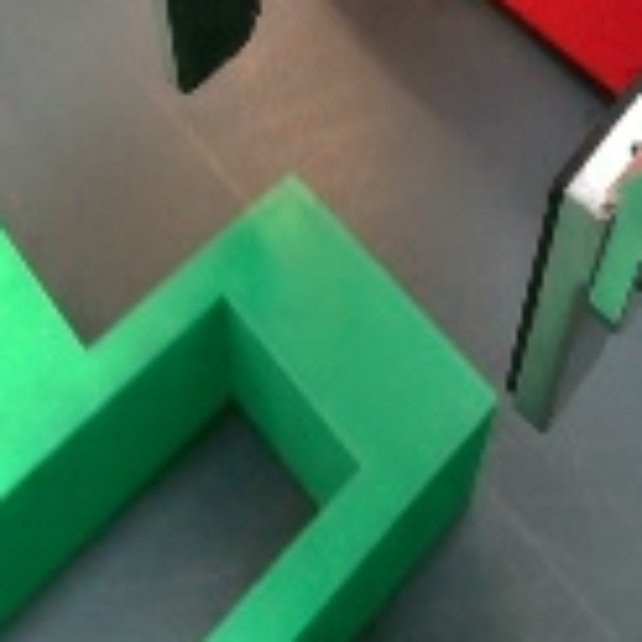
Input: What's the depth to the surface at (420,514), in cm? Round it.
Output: The camera is 16 cm from the surface at (420,514).
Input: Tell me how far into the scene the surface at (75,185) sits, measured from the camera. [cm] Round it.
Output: The surface at (75,185) sits about 22 cm away.
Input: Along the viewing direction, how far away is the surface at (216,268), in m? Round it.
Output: The camera is 0.17 m from the surface at (216,268).
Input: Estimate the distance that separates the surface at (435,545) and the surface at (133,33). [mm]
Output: Straight line: 150 mm.
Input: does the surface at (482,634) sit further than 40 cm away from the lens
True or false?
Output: false
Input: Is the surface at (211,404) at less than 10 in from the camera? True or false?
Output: true
